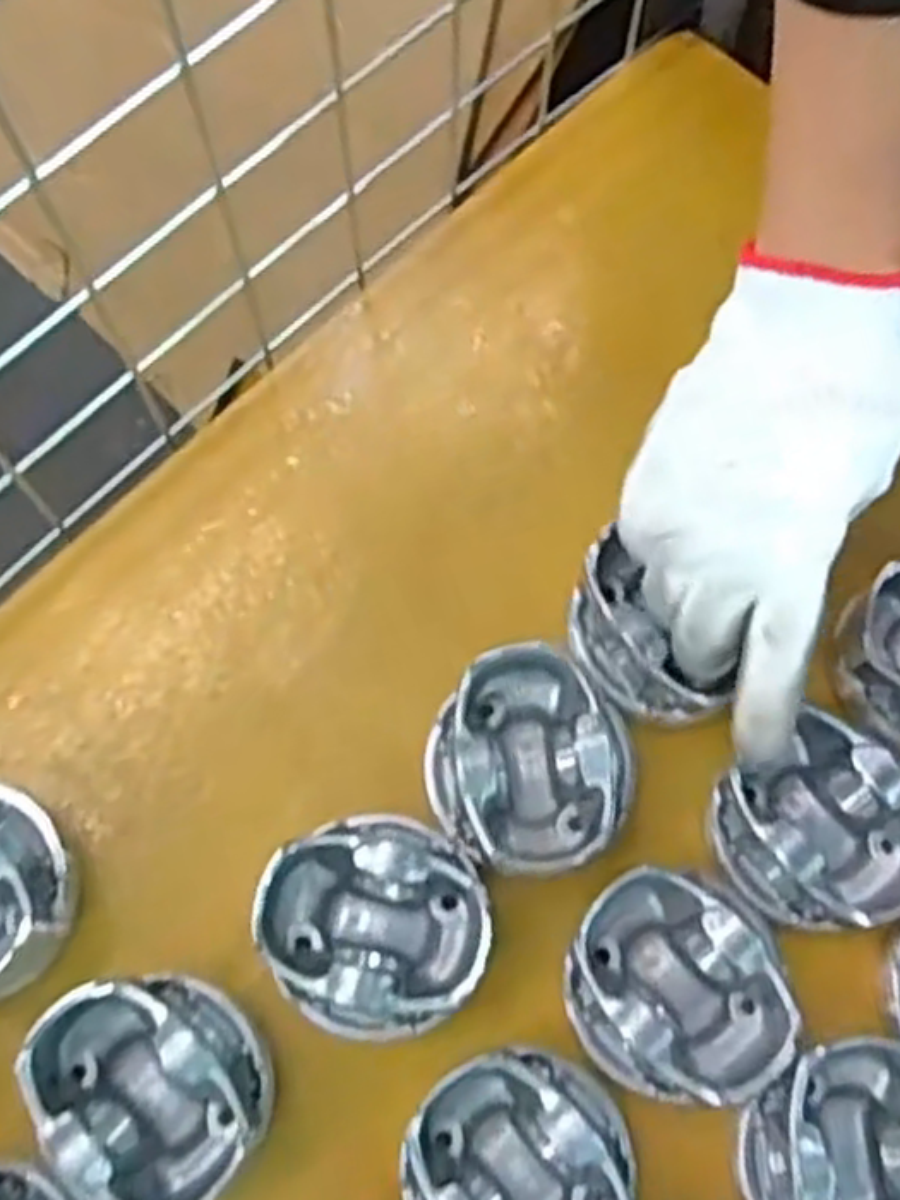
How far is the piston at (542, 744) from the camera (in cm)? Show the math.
Opposite edges: (529, 642), (529, 874)
Actual size ≈ 8.8 cm
Size in the image = 874 - 642 = 232 px
Focal length ≈ 1200 px
Depth = focal length * actual size / size in the image = 1200 * 8.8 / 232 = 45.5 cm
